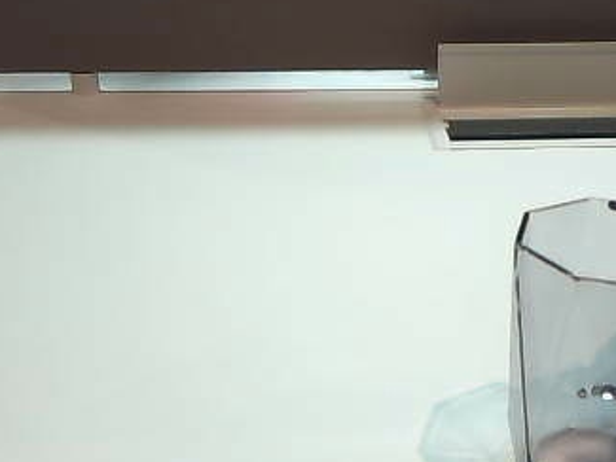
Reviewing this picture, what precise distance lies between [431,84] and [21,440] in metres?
0.534

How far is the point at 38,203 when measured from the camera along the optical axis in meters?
0.593

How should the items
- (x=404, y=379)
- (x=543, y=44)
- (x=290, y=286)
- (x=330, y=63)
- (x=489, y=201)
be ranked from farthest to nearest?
(x=330, y=63) → (x=543, y=44) → (x=489, y=201) → (x=290, y=286) → (x=404, y=379)

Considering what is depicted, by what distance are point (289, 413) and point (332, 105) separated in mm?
425

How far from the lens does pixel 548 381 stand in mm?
313

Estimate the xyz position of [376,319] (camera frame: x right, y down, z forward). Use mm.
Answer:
(36, 46, 448)

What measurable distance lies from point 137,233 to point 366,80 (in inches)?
13.18

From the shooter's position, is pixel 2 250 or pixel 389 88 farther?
pixel 389 88

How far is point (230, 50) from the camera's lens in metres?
0.773

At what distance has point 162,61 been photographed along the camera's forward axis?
0.782 meters

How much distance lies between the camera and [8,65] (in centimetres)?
79.1

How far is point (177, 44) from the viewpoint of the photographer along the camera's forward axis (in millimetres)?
773

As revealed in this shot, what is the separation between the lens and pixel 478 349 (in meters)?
0.418

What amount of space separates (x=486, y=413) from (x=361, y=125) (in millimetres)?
376

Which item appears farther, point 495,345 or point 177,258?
point 177,258

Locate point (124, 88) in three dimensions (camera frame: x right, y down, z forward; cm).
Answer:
(-16.7, -13.2, 81.2)

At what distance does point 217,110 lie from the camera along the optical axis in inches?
29.63

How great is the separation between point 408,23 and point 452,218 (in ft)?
0.876

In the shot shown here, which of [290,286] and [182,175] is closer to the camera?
[290,286]

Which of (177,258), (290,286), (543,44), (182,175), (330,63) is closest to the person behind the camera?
(290,286)

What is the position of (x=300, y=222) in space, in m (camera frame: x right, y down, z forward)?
(-0.005, -0.005, 0.552)

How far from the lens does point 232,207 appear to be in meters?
0.576

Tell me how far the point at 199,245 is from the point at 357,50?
0.310 metres
